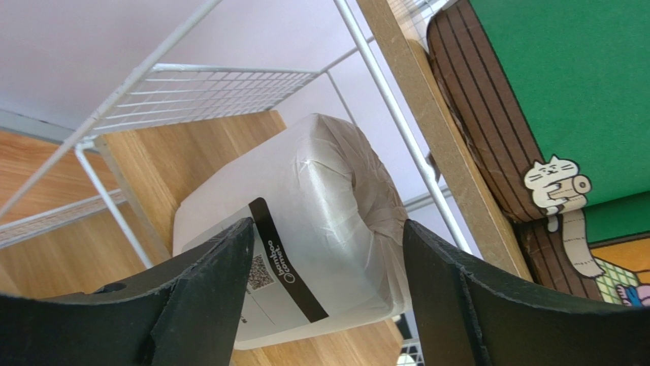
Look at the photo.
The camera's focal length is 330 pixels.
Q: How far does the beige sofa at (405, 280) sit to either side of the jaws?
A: I can't tell, because I don't see any beige sofa.
